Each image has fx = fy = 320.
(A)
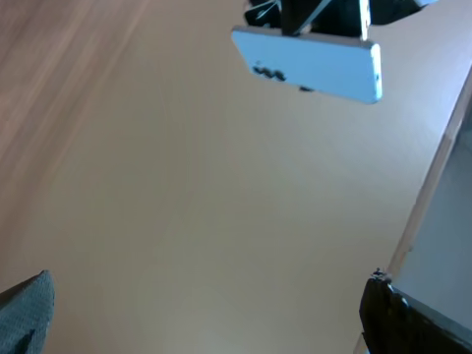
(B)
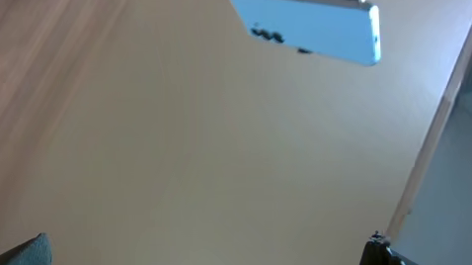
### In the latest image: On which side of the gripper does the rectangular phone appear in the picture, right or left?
Right

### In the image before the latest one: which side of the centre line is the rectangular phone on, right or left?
Right

